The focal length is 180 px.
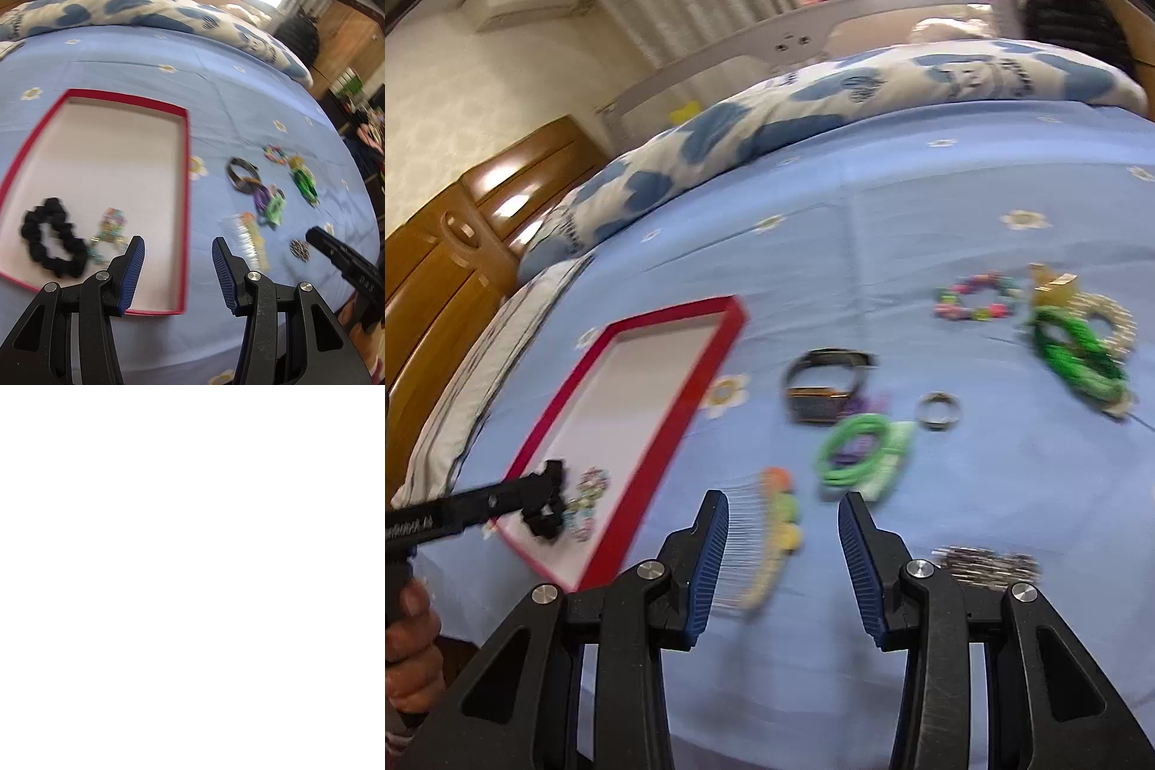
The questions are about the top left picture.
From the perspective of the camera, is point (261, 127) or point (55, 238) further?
point (261, 127)

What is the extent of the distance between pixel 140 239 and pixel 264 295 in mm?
83

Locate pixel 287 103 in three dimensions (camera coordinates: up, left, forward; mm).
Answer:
(346, -380, 585)

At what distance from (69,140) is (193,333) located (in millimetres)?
281

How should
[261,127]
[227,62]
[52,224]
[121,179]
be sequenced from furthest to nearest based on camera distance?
1. [227,62]
2. [261,127]
3. [121,179]
4. [52,224]

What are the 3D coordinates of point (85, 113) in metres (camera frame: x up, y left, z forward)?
(0.128, 0.167, 0.233)

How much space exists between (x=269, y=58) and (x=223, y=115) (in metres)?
0.803

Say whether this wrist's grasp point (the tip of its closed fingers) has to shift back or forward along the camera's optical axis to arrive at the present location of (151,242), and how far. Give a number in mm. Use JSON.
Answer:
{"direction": "forward", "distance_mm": 52}

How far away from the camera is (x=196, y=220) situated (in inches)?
8.48

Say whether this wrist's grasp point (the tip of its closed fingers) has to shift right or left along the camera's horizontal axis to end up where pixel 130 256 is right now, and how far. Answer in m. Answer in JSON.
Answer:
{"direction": "left", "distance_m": 0.023}

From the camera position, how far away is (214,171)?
266 mm

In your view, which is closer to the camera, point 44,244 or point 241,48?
point 44,244

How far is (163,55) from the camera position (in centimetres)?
41.3

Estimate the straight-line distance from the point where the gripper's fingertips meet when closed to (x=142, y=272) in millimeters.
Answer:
66

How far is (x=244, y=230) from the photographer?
0.234 metres

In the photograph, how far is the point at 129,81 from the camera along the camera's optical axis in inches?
11.99

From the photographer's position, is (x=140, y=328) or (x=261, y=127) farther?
(x=261, y=127)

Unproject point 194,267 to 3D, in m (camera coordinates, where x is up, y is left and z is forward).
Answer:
(-0.081, -0.003, 0.186)

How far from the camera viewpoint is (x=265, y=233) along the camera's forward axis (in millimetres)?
246

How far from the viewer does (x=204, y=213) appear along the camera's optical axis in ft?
0.739

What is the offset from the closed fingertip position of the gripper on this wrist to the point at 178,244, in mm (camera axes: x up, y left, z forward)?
(-18, 4, 57)

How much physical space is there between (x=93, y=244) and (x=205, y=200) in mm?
145

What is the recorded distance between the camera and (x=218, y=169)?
0.272 meters

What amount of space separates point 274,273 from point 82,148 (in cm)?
30.9

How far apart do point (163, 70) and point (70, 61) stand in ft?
0.791

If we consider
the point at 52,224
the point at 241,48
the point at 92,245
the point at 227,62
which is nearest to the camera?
the point at 52,224

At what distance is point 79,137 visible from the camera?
20.9cm
